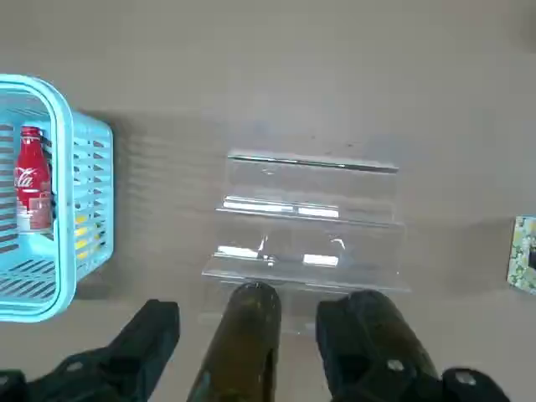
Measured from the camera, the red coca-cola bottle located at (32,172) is 21 inches away.
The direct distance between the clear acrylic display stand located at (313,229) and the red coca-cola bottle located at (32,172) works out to 19 inches.
